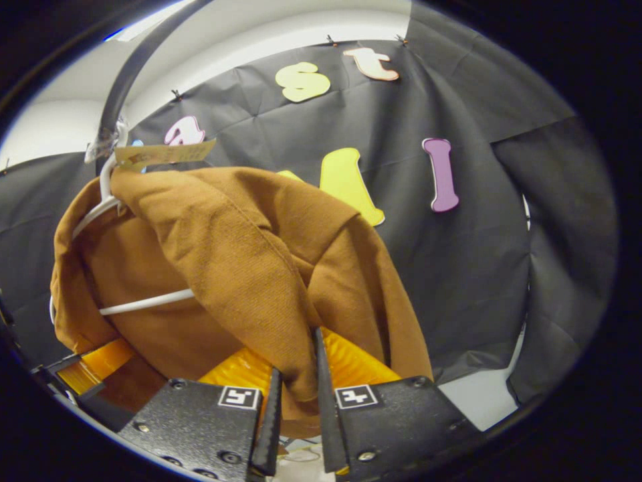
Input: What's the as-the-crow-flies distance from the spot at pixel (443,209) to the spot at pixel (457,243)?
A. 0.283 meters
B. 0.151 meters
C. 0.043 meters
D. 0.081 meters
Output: B.
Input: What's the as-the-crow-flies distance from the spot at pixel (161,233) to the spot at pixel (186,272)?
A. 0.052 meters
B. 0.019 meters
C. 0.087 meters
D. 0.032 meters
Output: D.
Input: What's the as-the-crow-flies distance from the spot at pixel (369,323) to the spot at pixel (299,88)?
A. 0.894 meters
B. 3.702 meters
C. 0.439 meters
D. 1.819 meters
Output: A.
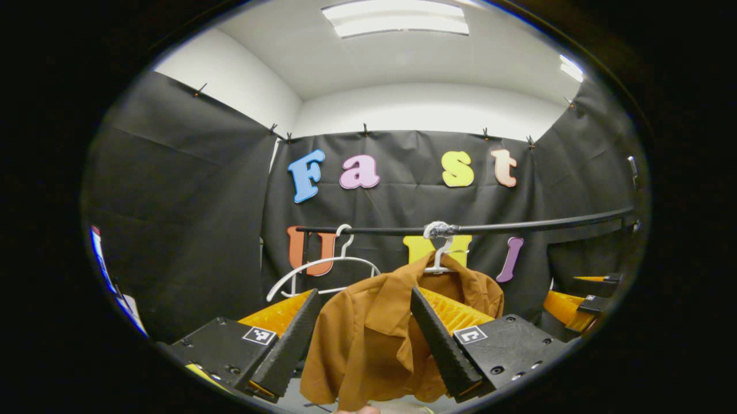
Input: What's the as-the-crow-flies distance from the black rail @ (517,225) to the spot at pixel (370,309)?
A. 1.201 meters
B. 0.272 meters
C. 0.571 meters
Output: B.
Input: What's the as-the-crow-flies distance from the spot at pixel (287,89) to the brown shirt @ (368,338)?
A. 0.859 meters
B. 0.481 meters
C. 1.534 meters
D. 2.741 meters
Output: D.
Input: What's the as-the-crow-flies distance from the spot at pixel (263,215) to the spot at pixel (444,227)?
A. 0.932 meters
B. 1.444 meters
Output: A.
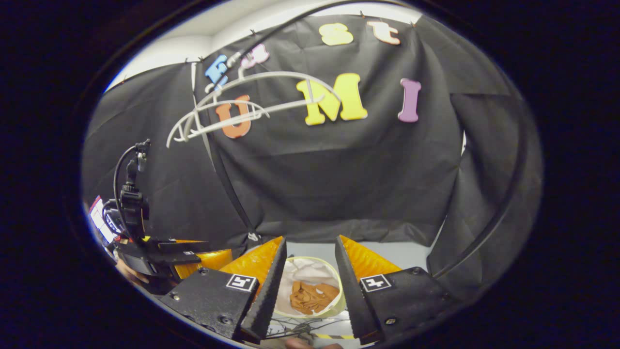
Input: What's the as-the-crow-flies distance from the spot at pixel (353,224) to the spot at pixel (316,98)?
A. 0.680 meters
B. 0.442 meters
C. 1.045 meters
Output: C.
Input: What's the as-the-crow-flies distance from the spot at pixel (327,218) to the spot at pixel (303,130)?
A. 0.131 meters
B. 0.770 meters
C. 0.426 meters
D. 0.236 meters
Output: B.
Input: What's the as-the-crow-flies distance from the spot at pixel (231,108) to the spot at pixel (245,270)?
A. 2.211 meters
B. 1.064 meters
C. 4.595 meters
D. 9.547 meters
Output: B.
